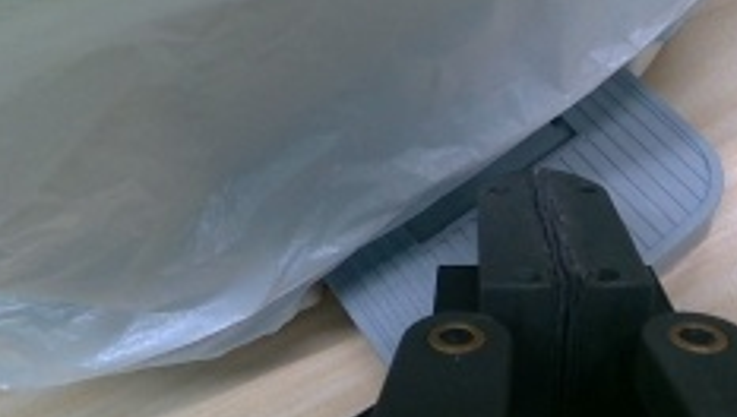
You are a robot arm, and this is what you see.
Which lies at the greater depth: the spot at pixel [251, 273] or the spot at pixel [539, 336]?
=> spot at pixel [251, 273]
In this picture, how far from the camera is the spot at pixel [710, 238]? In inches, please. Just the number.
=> 4.5
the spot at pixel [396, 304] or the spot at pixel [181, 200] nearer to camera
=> spot at pixel [181, 200]
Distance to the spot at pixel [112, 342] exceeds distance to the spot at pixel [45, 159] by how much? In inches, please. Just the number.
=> 1.2
